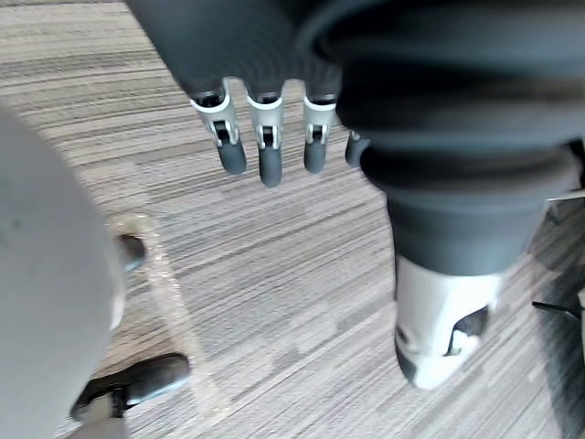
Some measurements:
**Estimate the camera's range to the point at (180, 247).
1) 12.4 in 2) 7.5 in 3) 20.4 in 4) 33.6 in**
3)

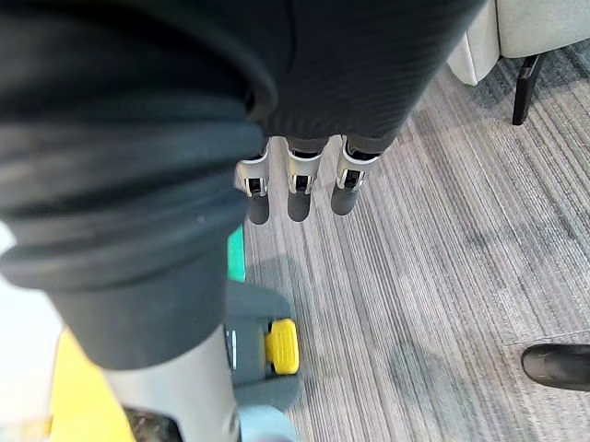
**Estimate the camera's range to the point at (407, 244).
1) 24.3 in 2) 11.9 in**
1)

